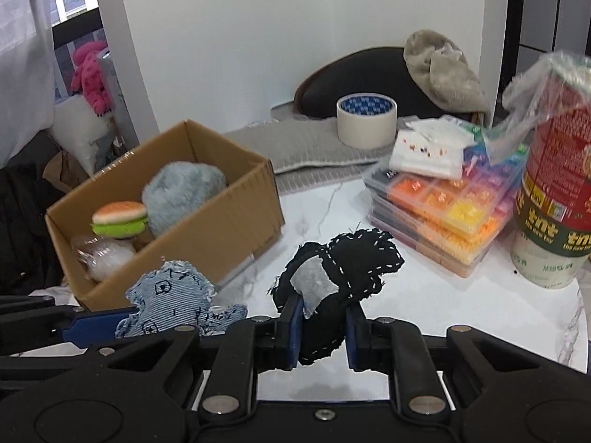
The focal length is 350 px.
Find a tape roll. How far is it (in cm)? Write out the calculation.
Location: (366, 117)
Endpoints: (337, 121), (396, 121)
Size in pixels = 396 - 337 = 59 px
Actual size ~ 8.2 cm
Distance = focal length * actual size / size in pixels = 350 * 8.2 / 59 = 48.6 cm
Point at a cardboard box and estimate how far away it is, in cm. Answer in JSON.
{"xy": [240, 221], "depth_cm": 30.0}
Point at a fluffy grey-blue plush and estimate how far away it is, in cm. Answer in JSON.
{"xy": [180, 188], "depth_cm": 32.2}
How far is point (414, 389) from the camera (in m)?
0.060
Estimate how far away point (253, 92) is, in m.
0.877
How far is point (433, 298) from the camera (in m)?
0.306
